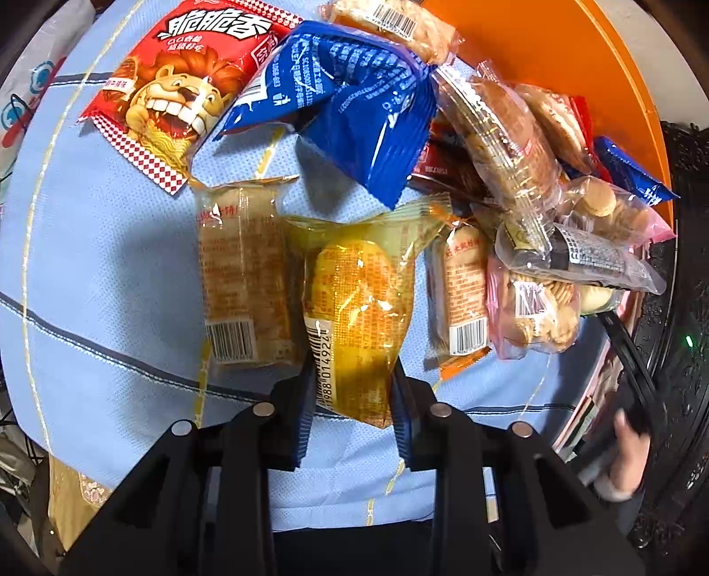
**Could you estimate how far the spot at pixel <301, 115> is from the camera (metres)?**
Looks like 0.11 m.

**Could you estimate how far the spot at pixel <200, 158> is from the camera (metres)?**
Looks like 0.11 m.

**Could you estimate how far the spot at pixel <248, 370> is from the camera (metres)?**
Looks like 0.14 m.

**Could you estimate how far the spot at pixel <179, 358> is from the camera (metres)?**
Looks like 0.12 m.

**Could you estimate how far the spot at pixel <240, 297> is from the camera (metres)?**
Looks like 0.12 m.

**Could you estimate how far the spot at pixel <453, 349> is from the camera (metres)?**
Looks like 0.15 m.

